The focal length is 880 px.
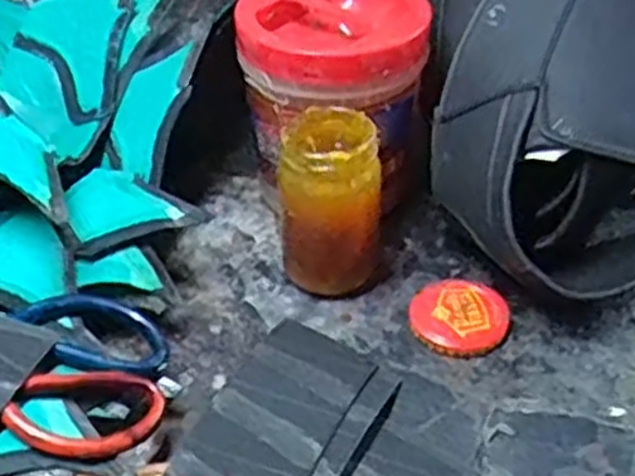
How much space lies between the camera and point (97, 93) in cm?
59.6

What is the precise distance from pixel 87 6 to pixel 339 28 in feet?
0.596

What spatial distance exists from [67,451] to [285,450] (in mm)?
109

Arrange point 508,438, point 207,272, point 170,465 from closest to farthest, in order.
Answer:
point 170,465 → point 508,438 → point 207,272

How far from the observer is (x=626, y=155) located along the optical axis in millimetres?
507

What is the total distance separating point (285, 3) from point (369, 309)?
0.204 meters

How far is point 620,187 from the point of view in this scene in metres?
0.634

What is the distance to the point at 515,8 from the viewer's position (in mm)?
552

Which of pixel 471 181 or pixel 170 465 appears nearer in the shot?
pixel 170 465

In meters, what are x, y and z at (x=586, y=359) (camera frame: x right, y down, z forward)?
(0.157, 0.071, 0.520)

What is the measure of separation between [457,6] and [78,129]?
10.34 inches

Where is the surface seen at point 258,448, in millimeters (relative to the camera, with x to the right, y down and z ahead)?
(-30, 106, 438)

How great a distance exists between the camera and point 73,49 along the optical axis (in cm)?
61.1

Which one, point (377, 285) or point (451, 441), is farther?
point (377, 285)

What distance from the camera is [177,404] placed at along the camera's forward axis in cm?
49.7

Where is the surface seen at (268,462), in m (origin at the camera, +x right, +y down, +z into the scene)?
(-0.024, 0.111, 0.432)

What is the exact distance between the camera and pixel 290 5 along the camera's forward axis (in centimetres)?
58.0

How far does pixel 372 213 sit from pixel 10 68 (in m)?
0.277

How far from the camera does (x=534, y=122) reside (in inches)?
20.44

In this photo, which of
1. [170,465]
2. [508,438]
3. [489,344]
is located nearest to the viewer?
[170,465]

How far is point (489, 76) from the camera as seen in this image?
0.552m

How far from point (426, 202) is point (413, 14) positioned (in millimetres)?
123

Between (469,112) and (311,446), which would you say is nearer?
(311,446)
